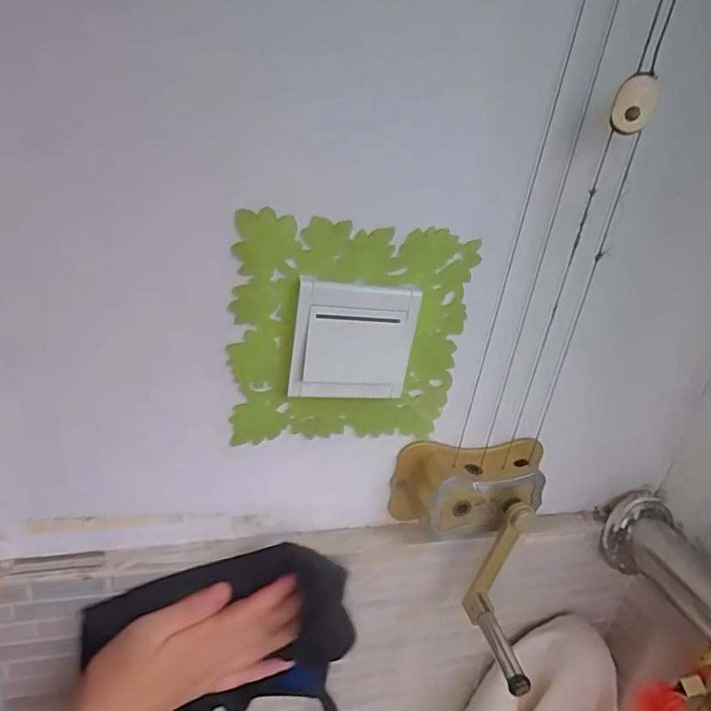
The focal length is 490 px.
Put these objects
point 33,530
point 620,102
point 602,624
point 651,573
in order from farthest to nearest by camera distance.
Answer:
1. point 602,624
2. point 651,573
3. point 33,530
4. point 620,102

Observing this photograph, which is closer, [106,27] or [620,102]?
[106,27]

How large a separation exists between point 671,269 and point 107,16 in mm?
466

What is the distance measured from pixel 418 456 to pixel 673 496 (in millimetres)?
282

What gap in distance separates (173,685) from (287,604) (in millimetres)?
90

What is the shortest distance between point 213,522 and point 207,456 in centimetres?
13.9

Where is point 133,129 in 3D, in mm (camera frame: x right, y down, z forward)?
(-143, -146, 315)

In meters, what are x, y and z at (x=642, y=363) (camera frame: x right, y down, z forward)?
(0.286, 0.008, 0.486)

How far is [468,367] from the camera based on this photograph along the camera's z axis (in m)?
0.379

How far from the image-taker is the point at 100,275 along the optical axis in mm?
442

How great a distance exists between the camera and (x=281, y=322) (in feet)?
1.060

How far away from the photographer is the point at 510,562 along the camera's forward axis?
0.449m

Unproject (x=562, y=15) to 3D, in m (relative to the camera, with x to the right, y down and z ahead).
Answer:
(0.117, -0.193, 0.278)

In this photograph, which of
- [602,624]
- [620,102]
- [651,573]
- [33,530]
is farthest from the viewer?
[602,624]

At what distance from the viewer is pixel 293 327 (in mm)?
325

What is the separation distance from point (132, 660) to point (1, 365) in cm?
31.6

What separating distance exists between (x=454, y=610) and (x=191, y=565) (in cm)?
24.7

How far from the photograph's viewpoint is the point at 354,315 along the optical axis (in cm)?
32.8

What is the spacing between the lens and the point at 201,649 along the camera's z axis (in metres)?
0.342

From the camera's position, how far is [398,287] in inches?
13.06

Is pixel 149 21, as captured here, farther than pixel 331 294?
No

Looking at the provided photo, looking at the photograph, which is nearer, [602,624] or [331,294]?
[331,294]

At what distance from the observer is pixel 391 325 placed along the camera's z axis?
337 millimetres
